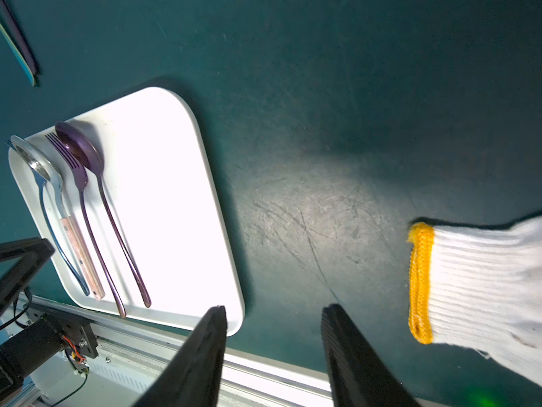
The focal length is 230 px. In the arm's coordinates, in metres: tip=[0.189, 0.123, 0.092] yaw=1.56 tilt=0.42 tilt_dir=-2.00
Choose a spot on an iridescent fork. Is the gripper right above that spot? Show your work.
Iridescent fork: at (78, 171)
Going straight down, the gripper lands at: (319, 237)
Error right in the picture ≈ -0.265 m
Error up in the picture ≈ 0.028 m
Picture right, in the arm's axes = (cos(yaw), sin(yaw)) = (cos(1.56), sin(1.56)) = (0.011, 1.000)
Picture up, in the arm's axes = (-sin(yaw), cos(yaw)) = (-1.000, 0.011)
Move = error right * picture right + error up * picture up = -0.265 * (0.011, 1.000) + 0.028 * (-1.000, 0.011) = (-0.031, -0.265) m
Goal = tip + move = (0.189, 0.123) + (-0.031, -0.265) = (0.158, -0.142) m
Length of the move = sqrt((-0.031)^2 + (-0.265)^2) = 0.267 m
Lined up (within 0.02 m)? 0.267 >= 0.02, so no
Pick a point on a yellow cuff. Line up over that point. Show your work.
Yellow cuff: at (422, 232)
Going straight down, the gripper lands at: (319, 237)
Error right in the picture ≈ 0.063 m
Error up in the picture ≈ 0.018 m
Picture right, in the arm's axes = (cos(yaw), sin(yaw)) = (cos(1.56), sin(1.56)) = (0.011, 1.000)
Picture up, in the arm's axes = (-sin(yaw), cos(yaw)) = (-1.000, 0.011)
Move = error right * picture right + error up * picture up = 0.063 * (0.011, 1.000) + 0.018 * (-1.000, 0.011) = (-0.017, 0.063) m
Goal = tip + move = (0.189, 0.123) + (-0.017, 0.063) = (0.172, 0.186) m
Length of the move = sqrt((-0.017)^2 + 0.063^2) = 0.065 m
Lined up before the move (within 0.02 m)? 0.065 >= 0.02, so no
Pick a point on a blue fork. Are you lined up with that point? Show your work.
Blue fork: at (40, 181)
Going straight down, the gripper lands at: (319, 237)
Error right in the picture ≈ -0.358 m
Error up in the picture ≈ 0.008 m
Picture right, in the arm's axes = (cos(yaw), sin(yaw)) = (cos(1.56), sin(1.56)) = (0.011, 1.000)
Picture up, in the arm's axes = (-sin(yaw), cos(yaw)) = (-1.000, 0.011)
Move = error right * picture right + error up * picture up = -0.358 * (0.011, 1.000) + 0.008 * (-1.000, 0.011) = (-0.012, -0.358) m
Goal = tip + move = (0.189, 0.123) + (-0.012, -0.358) = (0.177, -0.235) m
Length of the move = sqrt((-0.012)^2 + (-0.358)^2) = 0.358 m
Lined up (within 0.02 m)? 0.358 >= 0.02, so no
